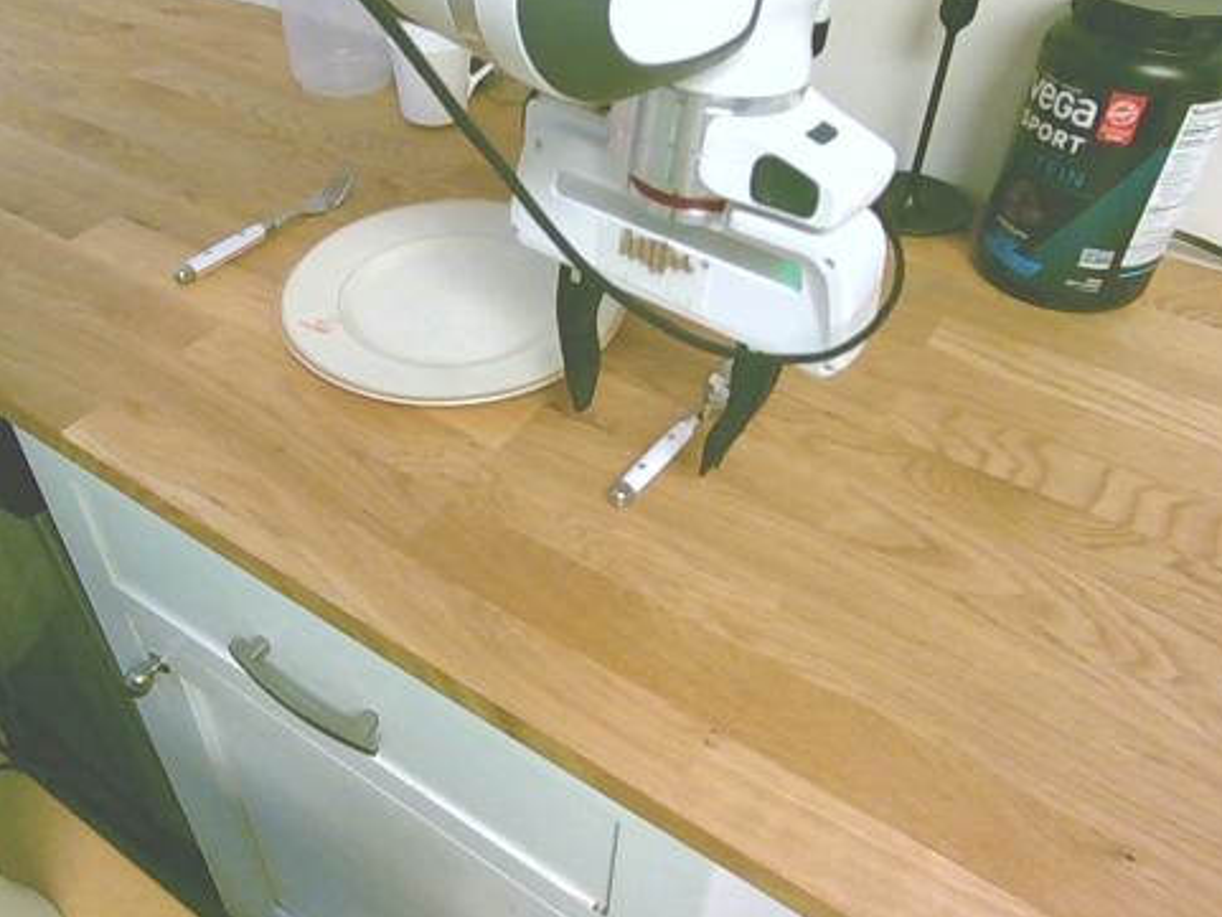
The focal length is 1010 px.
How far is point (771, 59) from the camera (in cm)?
41.9
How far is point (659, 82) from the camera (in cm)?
36.5
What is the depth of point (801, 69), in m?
0.43
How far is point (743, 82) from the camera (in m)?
0.42
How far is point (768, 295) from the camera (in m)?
0.47
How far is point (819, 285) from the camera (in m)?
0.45
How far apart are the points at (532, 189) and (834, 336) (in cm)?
17.8
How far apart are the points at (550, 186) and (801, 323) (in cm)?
15.0
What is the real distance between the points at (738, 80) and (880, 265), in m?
0.11
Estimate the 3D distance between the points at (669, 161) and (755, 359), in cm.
11.5
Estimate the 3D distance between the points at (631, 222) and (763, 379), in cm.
10.6
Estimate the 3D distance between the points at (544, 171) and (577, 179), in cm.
2.0
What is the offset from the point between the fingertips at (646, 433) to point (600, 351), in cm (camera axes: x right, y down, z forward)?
-2.7, -4.7, 0.0
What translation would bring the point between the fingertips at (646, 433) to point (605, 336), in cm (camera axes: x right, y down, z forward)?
-2.4, -5.6, -0.3
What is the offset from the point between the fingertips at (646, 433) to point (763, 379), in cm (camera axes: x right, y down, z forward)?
5.2, -3.3, -6.9
